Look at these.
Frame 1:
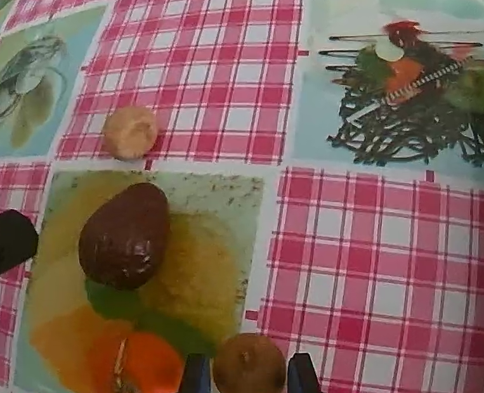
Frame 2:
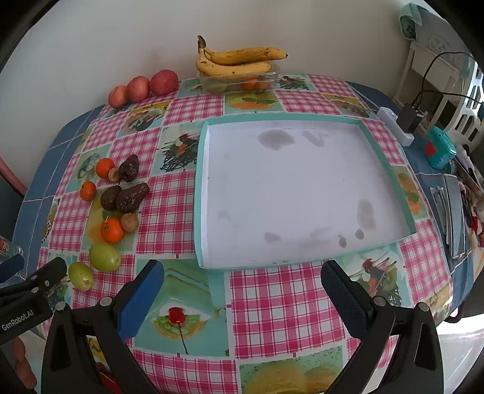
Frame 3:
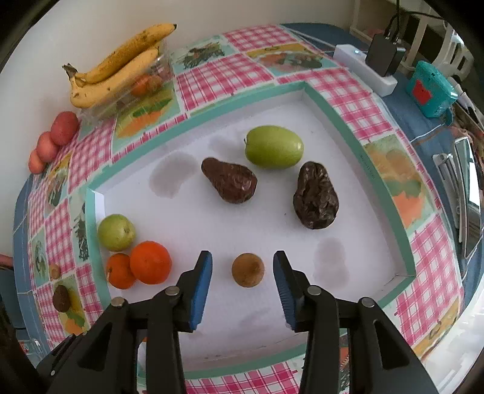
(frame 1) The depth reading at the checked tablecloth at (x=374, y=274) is 13.8 cm.
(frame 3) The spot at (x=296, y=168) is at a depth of 16.9 cm.
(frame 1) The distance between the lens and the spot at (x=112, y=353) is 12.2 cm.
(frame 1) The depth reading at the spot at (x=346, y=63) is 17.3 cm.
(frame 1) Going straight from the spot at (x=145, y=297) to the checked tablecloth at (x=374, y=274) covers 9.3 cm.
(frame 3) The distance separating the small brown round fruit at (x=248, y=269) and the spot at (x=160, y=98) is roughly 26.3 cm.
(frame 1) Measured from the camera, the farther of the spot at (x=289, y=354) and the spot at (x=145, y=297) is the spot at (x=145, y=297).
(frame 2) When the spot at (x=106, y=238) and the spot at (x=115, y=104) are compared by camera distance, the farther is the spot at (x=115, y=104).
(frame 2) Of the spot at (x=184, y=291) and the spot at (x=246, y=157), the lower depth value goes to the spot at (x=184, y=291).
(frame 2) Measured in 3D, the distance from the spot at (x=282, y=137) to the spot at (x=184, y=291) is 27.0 cm.
